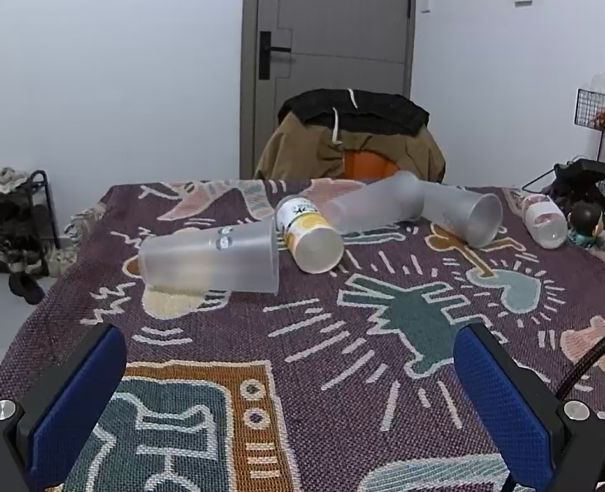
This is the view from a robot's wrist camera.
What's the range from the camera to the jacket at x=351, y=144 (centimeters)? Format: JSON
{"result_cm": 127.4}
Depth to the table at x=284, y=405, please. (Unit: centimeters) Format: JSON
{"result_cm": 29.8}
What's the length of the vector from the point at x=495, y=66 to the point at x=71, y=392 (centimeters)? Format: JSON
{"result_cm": 159.0}
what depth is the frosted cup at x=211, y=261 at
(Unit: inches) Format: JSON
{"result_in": 16.1}
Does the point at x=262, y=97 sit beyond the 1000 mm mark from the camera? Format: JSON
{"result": true}
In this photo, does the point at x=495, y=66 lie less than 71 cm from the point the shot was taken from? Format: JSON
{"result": false}
